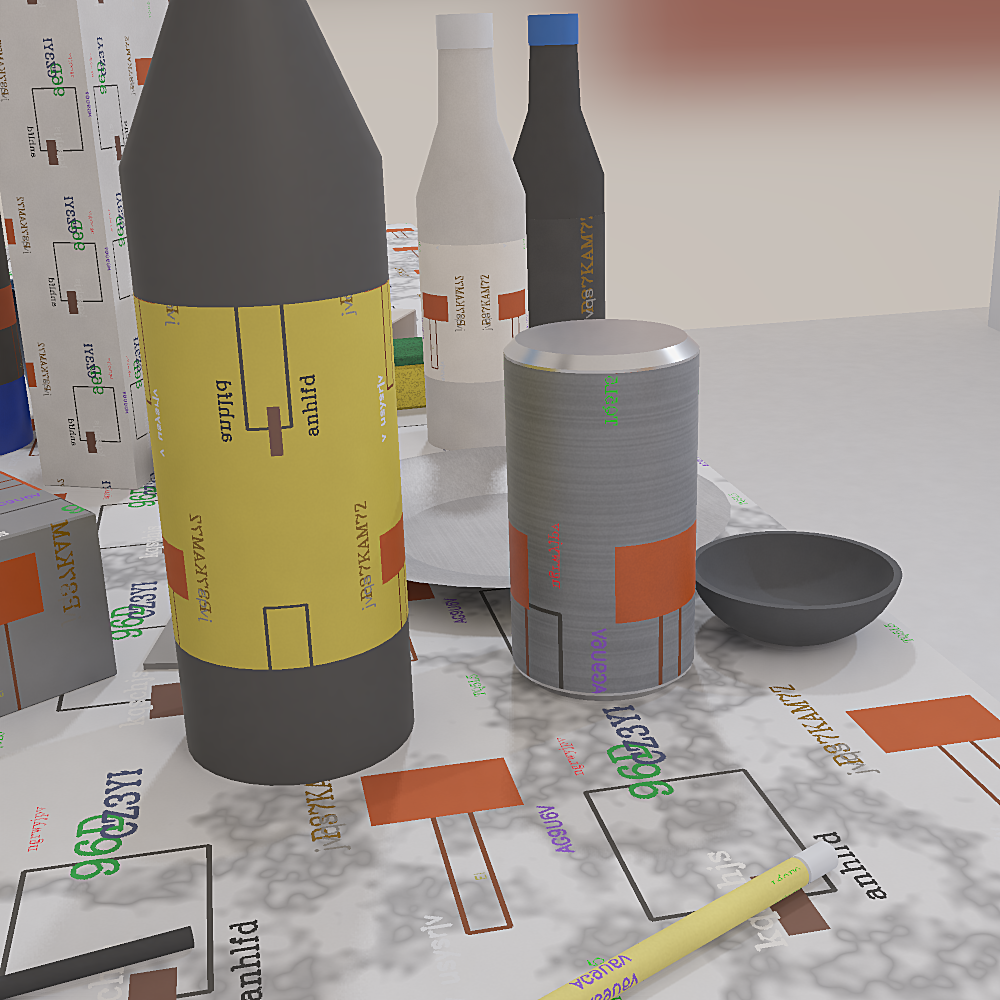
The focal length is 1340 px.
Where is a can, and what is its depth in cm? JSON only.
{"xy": [602, 505], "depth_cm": 43.6}
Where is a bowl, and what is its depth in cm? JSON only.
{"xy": [796, 582], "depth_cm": 53.8}
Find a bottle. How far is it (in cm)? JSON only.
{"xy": [560, 182], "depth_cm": 79.6}
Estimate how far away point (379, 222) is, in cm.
39.0
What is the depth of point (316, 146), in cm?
36.4
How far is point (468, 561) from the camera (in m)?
0.58
